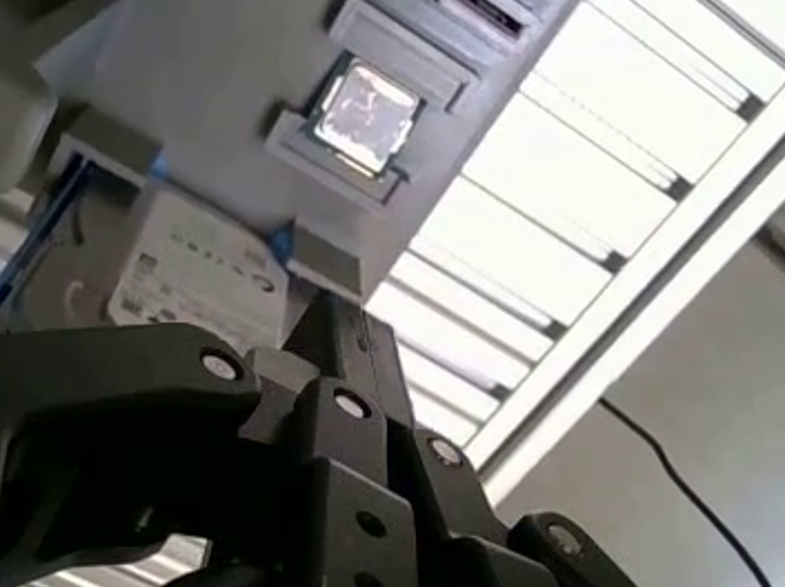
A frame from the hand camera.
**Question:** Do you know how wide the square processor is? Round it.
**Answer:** 0.04 meters

